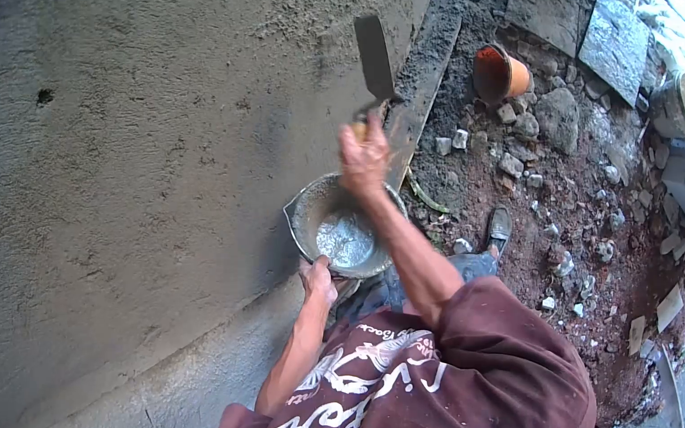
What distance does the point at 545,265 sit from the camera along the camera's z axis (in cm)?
108.9

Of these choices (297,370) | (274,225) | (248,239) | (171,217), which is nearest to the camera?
(171,217)

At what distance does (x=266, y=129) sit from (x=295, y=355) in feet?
1.332

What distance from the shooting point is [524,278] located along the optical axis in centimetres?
114.2

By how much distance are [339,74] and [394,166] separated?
0.622 m

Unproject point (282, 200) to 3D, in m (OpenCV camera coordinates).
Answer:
(-0.142, -0.033, 0.643)

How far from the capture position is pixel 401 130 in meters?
1.152

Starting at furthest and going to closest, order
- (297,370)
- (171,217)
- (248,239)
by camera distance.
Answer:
(248,239), (297,370), (171,217)

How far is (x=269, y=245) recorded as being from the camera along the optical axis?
26.71 inches

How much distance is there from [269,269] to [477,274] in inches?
23.53

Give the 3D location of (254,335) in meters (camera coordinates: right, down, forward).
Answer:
(-0.324, 0.435, 0.898)

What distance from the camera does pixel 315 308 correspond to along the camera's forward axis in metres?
0.482

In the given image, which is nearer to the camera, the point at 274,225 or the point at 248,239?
the point at 248,239

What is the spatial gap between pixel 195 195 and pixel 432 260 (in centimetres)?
37.4

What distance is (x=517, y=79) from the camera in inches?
31.95

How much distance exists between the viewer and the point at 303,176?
683 mm

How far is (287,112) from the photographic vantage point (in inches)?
20.34

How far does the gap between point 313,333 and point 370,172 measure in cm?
29.1

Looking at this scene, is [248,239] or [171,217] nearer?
[171,217]

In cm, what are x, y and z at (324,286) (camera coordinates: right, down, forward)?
(-3.5, 13.6, 50.3)

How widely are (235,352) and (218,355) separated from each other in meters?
0.119

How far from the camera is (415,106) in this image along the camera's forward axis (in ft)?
3.654
